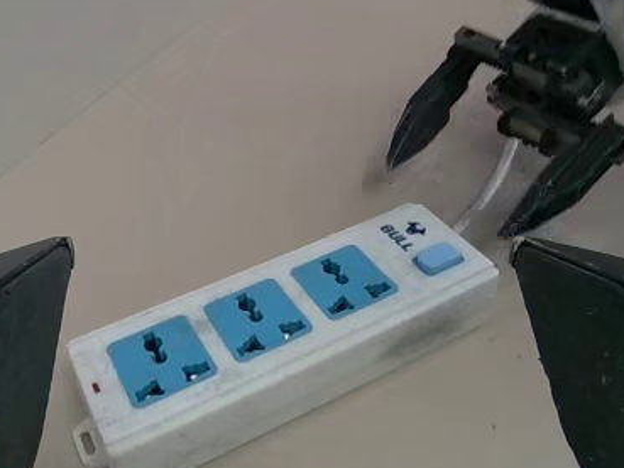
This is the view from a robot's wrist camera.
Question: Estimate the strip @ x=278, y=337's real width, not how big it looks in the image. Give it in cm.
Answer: 6.2 centimeters

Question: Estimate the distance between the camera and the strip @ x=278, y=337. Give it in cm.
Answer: 25.7 centimeters

